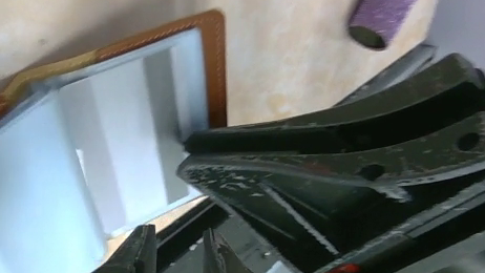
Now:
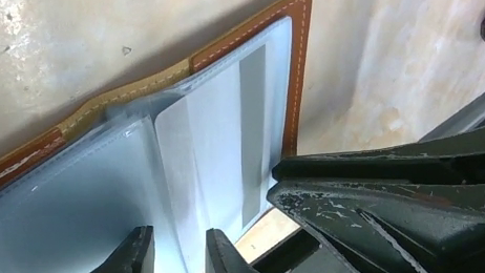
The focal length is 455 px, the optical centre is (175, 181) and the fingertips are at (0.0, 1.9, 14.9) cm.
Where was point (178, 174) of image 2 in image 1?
[91, 144]
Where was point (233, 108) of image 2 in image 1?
[141, 94]
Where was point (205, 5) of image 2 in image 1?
[100, 8]
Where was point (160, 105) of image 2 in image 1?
[67, 81]
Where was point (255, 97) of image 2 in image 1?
[163, 87]
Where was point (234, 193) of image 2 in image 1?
[154, 169]
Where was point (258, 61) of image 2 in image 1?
[164, 59]
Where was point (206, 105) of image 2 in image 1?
[112, 88]
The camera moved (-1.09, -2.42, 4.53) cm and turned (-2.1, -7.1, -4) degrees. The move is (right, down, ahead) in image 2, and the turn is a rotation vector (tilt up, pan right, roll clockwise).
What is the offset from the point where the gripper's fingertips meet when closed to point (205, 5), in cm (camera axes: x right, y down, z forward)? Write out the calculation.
In image 1: (100, 8)
Lens distortion: small
With the camera's turn undone = (100, 8) rotated by (2.1, 7.1, 4) degrees = (169, -12)
Parallax in x = 169 - 205 = -36 px
Pixels from centre = 169 - 175 = -6 px
Depth = (focal length * move right - pixels from centre * move ahead) / parallax = (455 * (-1.09) - (-6) * 4.53) / (-36) = (-495.95 - (-27.18)) / (-36) = -468.77 / (-36) = 13.0 cm
Right of the camera = (x - centre x) * depth / focal length = (205 - 175) * 13.0 / 455 = 0.9 cm
Down from the camera = (y - centre y) * depth / focal length = (5 - 181) * 13.0 / 455 = -5.0 cm
From the fingertips = (right, down, depth) - fingertips = (0.9, -5.0, 13.0) - (0.0, 1.9, 14.9) = (0.9, -6.9, -1.9) cm
If I closed now, would that point be between the fingertips? no
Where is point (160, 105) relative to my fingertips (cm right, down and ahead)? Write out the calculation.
In image 1: (67, 81)
Lens distortion: small
With the camera's turn undone = (67, 81) rotated by (2.1, 7.1, 4) degrees = (132, 60)
Parallax in y = 60 - 105 = -45 px
Pixels from centre = 60 - 181 = -121 px
Depth = (focal length * move down - pixels from centre * move ahead) / parallax = (455 * (-2.42) - (-121) * 4.53) / (-45) = (-1101.1 - (-548.13)) / (-45) = -552.97 / (-45) = 12.3 cm
Right of the camera = (x - centre x) * depth / focal length = (160 - 175) * 12.3 / 455 = -0.4 cm
Down from the camera = (y - centre y) * depth / focal length = (105 - 181) * 12.3 / 455 = -2.1 cm
From the fingertips = (right, down, depth) - fingertips = (-0.4, -2.1, 12.3) - (0.0, 1.9, 14.9) = (-0.4, -4.0, -2.6) cm
If I closed now, would that point be between the fingertips? no
